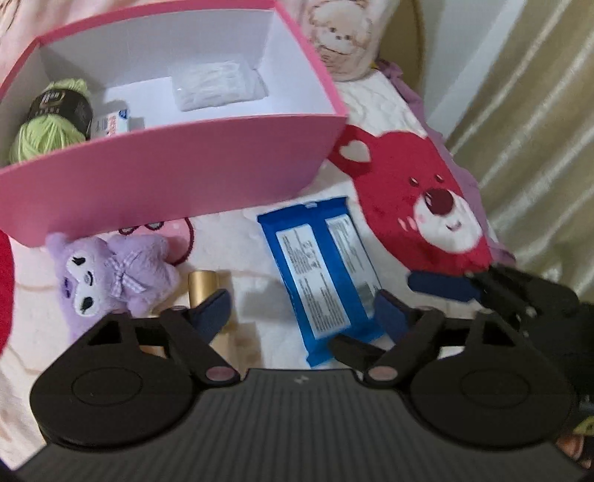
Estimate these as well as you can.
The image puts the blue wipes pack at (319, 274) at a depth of 21.5 cm.
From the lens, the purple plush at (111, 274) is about 15.4 cm away.
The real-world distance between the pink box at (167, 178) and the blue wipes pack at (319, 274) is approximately 13.2 cm.
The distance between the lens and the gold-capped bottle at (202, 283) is 18.3 cm.
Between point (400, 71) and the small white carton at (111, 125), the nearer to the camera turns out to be the small white carton at (111, 125).
